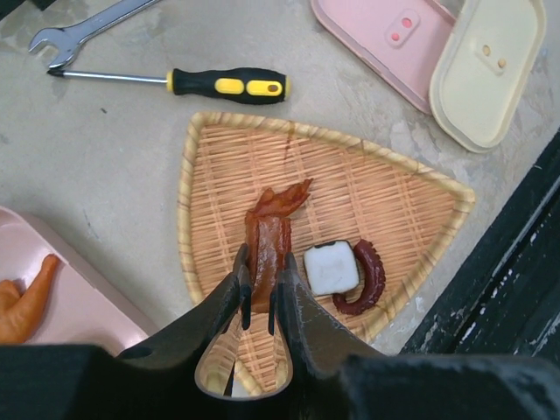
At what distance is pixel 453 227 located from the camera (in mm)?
285

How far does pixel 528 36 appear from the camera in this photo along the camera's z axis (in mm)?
378

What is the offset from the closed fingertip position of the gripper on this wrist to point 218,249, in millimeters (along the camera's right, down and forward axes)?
(-44, 7, 156)

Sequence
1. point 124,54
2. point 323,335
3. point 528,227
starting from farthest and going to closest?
point 528,227, point 124,54, point 323,335

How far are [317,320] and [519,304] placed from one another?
1.096ft

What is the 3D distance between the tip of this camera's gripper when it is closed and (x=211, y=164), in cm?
17.0

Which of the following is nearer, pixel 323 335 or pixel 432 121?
pixel 323 335

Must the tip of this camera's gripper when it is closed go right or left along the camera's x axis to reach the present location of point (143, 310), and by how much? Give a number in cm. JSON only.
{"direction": "left", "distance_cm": 10.4}

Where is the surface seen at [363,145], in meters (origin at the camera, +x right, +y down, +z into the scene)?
(0.067, -0.052, 0.303)

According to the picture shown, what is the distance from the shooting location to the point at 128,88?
32.4cm

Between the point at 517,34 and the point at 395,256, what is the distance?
26.8cm

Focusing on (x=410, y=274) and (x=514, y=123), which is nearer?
(x=410, y=274)

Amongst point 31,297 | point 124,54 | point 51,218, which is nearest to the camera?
point 31,297

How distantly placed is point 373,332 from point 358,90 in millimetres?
218

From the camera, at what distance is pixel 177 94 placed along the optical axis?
1.054ft

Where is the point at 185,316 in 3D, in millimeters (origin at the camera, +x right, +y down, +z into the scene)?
(-24, 27, 96)

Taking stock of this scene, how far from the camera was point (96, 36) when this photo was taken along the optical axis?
32.7 cm

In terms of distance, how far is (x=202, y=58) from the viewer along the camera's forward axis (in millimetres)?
337

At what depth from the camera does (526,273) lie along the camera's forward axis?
0.349m

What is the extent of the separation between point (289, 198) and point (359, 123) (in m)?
0.104

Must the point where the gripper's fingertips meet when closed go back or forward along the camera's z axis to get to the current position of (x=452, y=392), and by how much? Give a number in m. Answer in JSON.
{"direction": "back", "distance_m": 0.117}

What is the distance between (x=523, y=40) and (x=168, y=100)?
35.6cm

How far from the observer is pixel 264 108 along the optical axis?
33.9 centimetres

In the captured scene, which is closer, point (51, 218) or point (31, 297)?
point (31, 297)

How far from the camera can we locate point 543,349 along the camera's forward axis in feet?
1.104

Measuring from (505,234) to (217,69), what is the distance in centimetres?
31.1

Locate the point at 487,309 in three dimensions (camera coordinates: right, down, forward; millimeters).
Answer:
(192, 92, 341)
